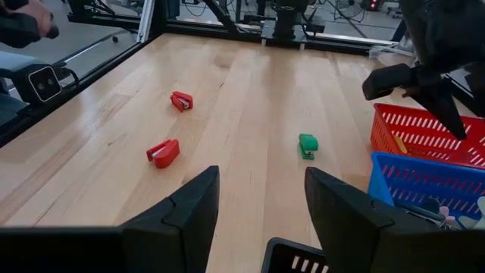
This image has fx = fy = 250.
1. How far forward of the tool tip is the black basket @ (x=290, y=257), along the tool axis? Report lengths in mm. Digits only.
34
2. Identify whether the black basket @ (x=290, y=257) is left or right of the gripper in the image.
right
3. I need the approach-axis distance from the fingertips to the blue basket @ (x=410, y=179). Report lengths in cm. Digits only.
12.9
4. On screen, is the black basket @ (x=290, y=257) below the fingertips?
Yes.
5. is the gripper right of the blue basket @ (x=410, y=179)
No.
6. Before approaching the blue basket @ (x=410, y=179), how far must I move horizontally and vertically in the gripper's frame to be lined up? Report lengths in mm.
169 right; 78 down
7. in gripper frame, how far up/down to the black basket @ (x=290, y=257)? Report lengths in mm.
84 down
